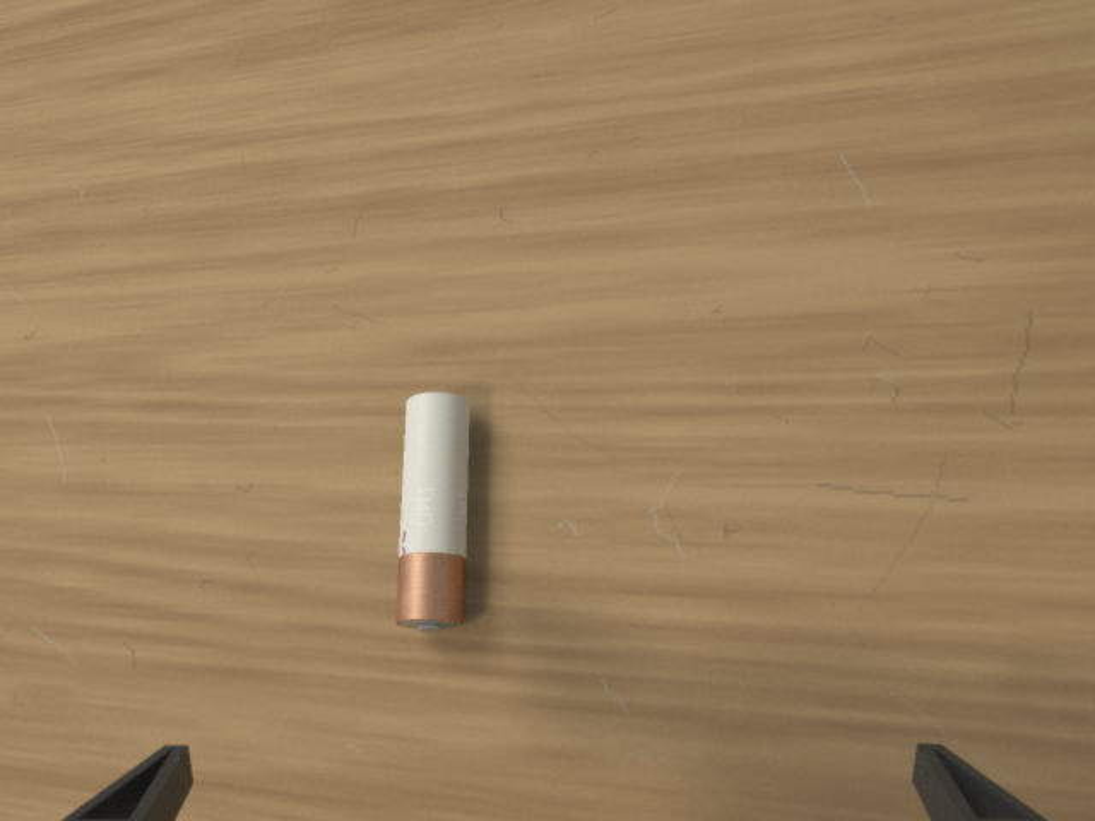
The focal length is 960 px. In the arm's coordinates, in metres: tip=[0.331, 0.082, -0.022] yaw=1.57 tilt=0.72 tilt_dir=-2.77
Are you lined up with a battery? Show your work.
Battery: at (433, 513)
Spot straight below the gripper: (636, 761)
Offset right in the picture: about -0.039 m
Offset up in the picture: about 0.049 m
Picture right, in the arm's axes = (cos(yaw), sin(yaw)) = (cos(1.57), sin(1.57)) = (0.001, 1.000)
Picture up, in the arm's axes = (-sin(yaw), cos(yaw)) = (-1.000, 0.001)
Move = offset right * picture right + offset up * picture up = -0.039 * (0.001, 1.000) + 0.049 * (-1.000, 0.001) = (-0.049, -0.039) m
Goal = tip + move = (0.331, 0.082) + (-0.049, -0.039) = (0.282, 0.043) m
Length of the move = sqrt((-0.049)^2 + (-0.039)^2) = 0.063 m
Lined up (within 0.02 m)? 0.063 >= 0.02, so no
